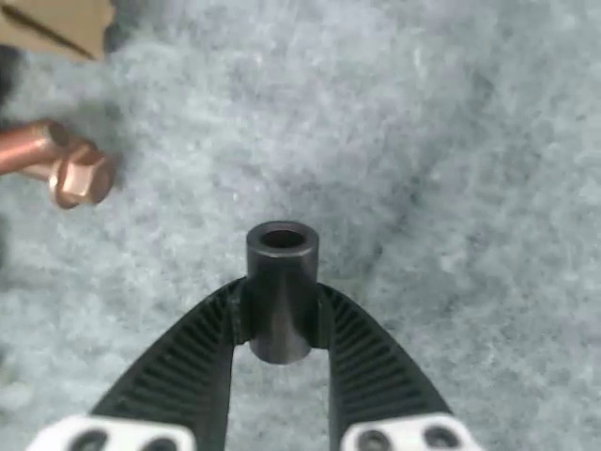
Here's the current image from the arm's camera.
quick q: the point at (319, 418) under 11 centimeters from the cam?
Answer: No.
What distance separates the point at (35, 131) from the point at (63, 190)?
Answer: 1.7 centimeters.
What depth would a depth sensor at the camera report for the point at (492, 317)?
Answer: 13.9 centimeters.
